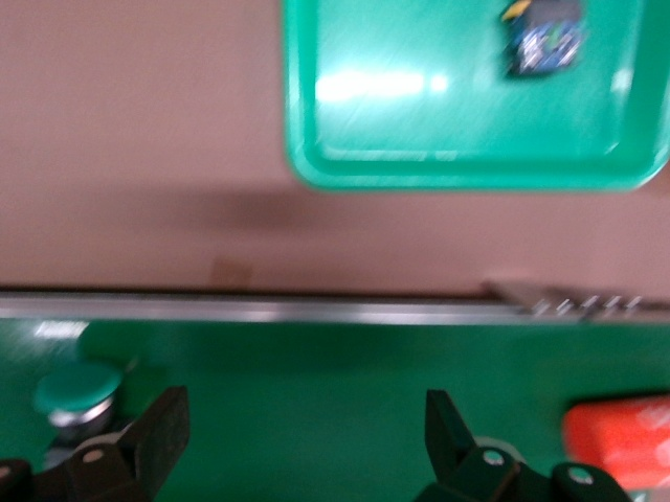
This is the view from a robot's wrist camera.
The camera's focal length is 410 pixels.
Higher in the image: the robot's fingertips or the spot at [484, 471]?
the robot's fingertips
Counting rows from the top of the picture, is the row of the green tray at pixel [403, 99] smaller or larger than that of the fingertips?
smaller
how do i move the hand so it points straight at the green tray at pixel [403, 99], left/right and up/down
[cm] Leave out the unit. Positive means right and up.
[5.6, 14.9]
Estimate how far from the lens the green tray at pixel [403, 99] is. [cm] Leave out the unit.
27.2
